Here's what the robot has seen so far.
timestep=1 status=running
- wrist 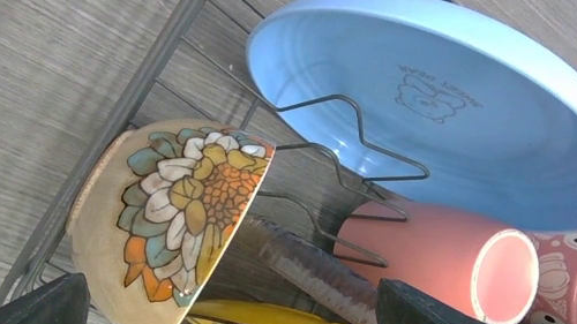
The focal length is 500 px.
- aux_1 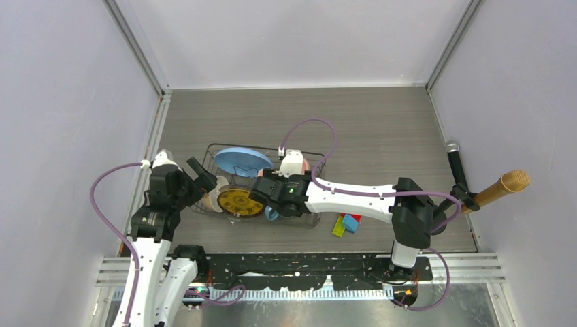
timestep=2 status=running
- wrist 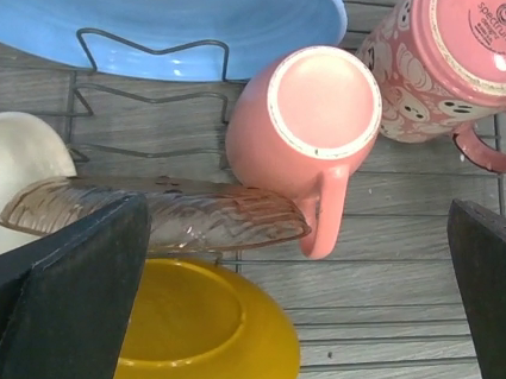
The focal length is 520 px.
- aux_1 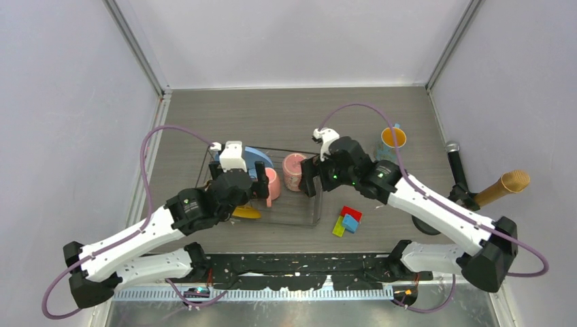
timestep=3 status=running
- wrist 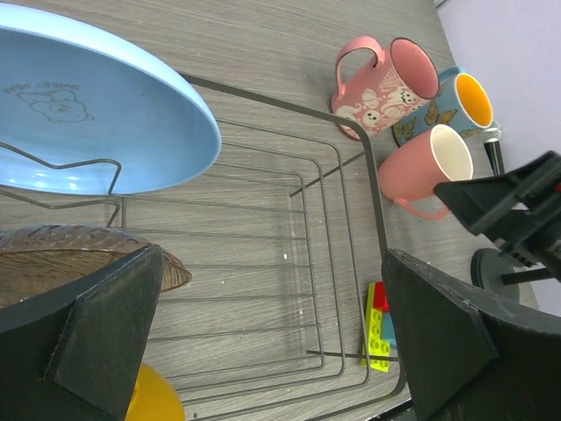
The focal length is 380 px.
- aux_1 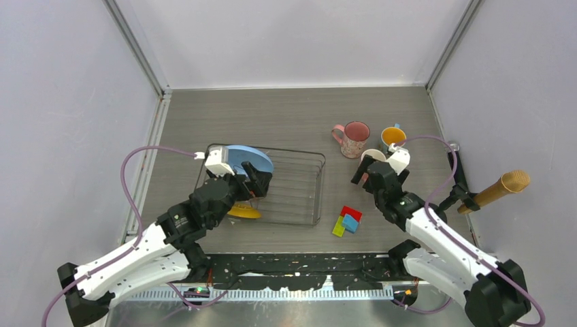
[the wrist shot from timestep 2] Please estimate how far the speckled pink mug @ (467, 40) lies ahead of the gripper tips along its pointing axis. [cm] Roughly 12.8 centimeters.
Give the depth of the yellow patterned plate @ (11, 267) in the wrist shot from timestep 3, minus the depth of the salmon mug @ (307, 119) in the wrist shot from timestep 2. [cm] -5.9 centimeters.
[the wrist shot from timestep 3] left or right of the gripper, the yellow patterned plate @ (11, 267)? Left.
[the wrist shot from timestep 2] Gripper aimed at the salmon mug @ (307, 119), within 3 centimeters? No.
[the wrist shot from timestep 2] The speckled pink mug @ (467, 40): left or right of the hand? Right.
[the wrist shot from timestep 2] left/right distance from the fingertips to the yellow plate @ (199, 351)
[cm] Left: 4.4 centimeters.
